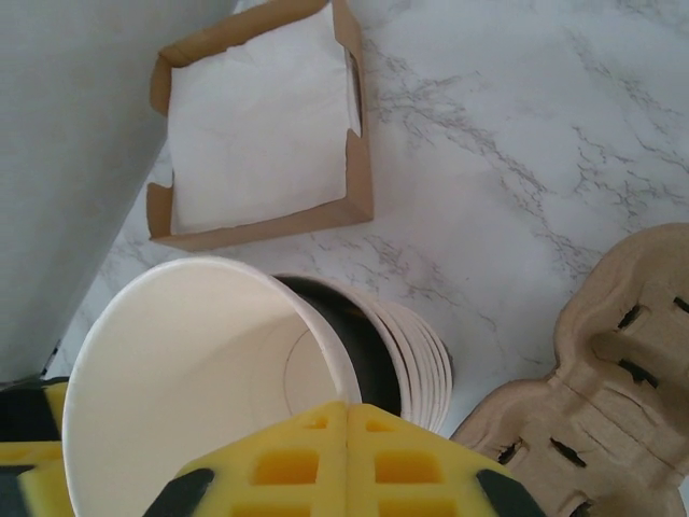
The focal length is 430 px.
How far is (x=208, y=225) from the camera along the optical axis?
40.1 centimetres

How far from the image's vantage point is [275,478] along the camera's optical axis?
7.1 centimetres

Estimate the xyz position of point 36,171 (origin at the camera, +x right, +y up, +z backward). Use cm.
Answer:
(-32.7, 9.6, -44.5)

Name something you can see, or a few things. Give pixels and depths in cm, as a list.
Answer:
- top cup (195, 377): 15.6 cm

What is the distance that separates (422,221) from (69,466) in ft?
0.965

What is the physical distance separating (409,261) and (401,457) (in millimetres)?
289

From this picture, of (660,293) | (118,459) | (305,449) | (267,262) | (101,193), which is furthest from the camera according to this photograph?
(101,193)

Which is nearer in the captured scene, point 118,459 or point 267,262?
point 118,459

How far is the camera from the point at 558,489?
0.248 metres

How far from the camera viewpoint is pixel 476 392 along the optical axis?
31.5 centimetres

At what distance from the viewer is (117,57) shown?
459 mm

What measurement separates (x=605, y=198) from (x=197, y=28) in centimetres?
48.4

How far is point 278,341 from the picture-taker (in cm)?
18.2

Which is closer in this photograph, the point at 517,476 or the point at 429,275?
the point at 517,476

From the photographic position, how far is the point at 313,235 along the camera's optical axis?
1.291 feet

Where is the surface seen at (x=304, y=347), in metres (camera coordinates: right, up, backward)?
(-0.018, -0.038, -0.187)

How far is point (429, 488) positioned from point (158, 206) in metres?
0.412

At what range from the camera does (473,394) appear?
0.315 m
